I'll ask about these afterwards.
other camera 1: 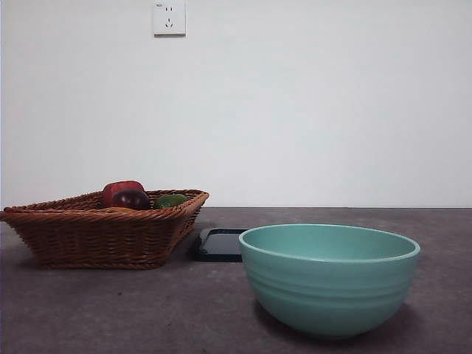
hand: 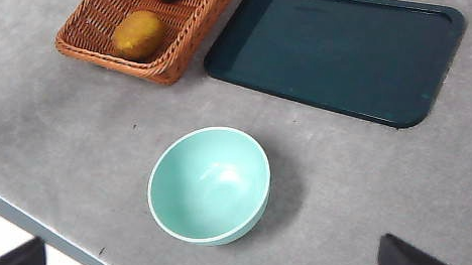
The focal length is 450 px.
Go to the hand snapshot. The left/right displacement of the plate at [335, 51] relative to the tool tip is 14.2 centimeters to the right.
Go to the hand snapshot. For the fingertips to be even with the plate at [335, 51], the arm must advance 42.1 centimeters.
